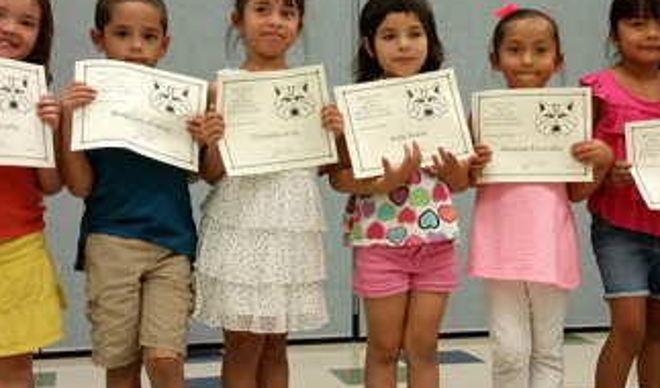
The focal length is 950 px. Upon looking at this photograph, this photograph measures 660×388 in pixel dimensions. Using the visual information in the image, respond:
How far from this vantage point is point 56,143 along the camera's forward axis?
2.05 m

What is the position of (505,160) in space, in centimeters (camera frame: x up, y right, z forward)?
(8, 41, 219)

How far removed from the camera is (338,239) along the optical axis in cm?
410

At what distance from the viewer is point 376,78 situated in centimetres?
229

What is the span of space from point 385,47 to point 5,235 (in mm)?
923

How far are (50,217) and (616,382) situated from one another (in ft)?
8.03

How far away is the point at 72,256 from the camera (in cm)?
394

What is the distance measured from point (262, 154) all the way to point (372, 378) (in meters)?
0.57

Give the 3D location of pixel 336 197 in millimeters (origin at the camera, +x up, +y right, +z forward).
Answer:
(-12, 28, 4169)

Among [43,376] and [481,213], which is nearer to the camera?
[481,213]

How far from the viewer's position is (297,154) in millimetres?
2079

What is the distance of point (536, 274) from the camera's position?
2128 millimetres

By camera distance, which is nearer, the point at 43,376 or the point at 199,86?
the point at 199,86

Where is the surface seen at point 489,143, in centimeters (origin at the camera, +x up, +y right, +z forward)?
(12, 37, 220)

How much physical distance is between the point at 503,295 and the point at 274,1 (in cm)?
86

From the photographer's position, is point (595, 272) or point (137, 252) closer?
point (137, 252)

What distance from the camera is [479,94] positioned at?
7.20 ft

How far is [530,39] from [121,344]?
3.80 feet

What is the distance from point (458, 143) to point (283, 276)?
0.50 metres

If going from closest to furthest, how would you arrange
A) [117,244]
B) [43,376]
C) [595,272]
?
[117,244] < [43,376] < [595,272]

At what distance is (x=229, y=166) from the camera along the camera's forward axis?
2.03m

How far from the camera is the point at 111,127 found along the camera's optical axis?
6.42 ft

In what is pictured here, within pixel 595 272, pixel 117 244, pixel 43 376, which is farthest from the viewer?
pixel 595 272
